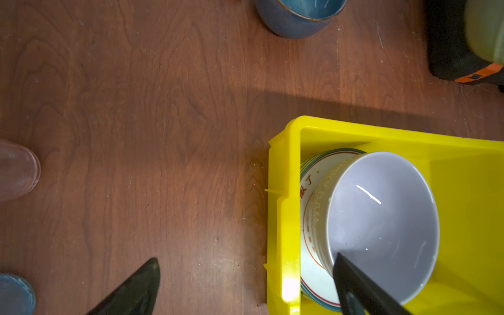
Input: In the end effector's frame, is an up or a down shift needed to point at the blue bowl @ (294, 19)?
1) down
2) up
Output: 2) up
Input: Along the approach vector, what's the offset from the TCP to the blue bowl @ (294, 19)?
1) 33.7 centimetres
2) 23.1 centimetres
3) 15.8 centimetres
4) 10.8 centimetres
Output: 2) 23.1 centimetres
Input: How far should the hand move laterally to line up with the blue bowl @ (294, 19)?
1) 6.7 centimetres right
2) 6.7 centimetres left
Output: 1) 6.7 centimetres right
